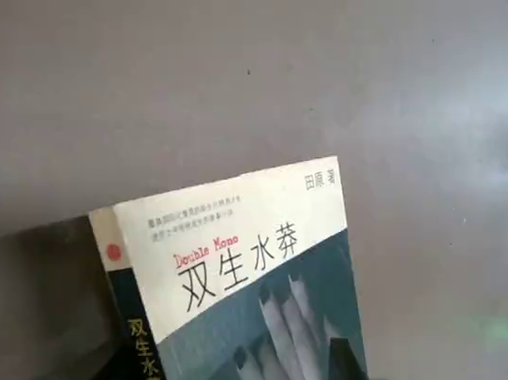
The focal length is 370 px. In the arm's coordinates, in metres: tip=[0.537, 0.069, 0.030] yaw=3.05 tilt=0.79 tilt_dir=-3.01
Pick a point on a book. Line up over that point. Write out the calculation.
Book: at (230, 271)
Going straight down, the gripper lands at: (235, 346)
Offset right in the picture ≈ 0.000 m
Offset up in the picture ≈ 0.032 m
Picture right, in the arm's axes = (cos(yaw), sin(yaw)) = (cos(3.05), sin(3.05)) = (-0.996, 0.091)
Picture up, in the arm's axes = (-sin(yaw), cos(yaw)) = (-0.091, -0.996)
Move = offset right × picture right + offset up × picture up = 0.000 × (-0.996, 0.091) + 0.032 × (-0.091, -0.996) = (-0.003, -0.032) m
Target = tip + move = (0.537, 0.069) + (-0.003, -0.032) = (0.534, 0.037) m
Distance to move = √((-0.003)² + (-0.032)²) = 0.032 m
Lined up before moving (within 0.02 m)? 0.032 ≥ 0.02, so no
